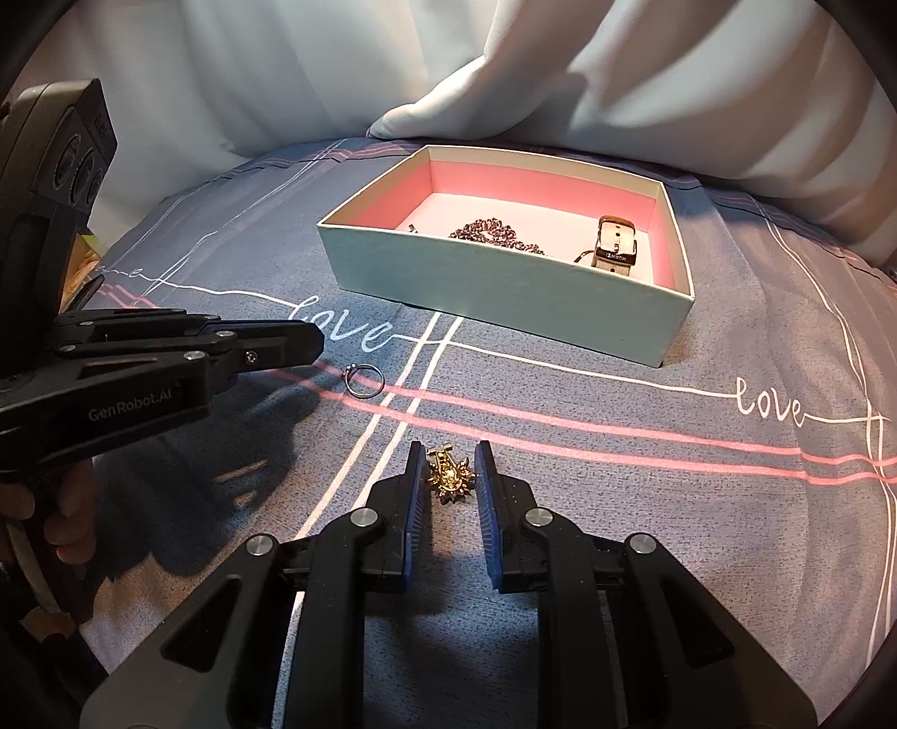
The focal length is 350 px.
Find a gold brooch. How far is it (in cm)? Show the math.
Location: (449, 475)
Opposite edges: (436, 447), (461, 499)
Apparent span = √((461 − 436)² + (499 − 447)²) = 58 px
True span ≈ 2.2 cm
Depth = focal length × true span ÷ apparent span = 350 × 2.2 ÷ 58 = 13.3 cm
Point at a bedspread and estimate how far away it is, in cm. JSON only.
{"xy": [616, 505], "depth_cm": 11.3}
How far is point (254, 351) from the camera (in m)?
0.12
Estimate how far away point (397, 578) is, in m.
0.06
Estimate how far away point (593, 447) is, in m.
0.13
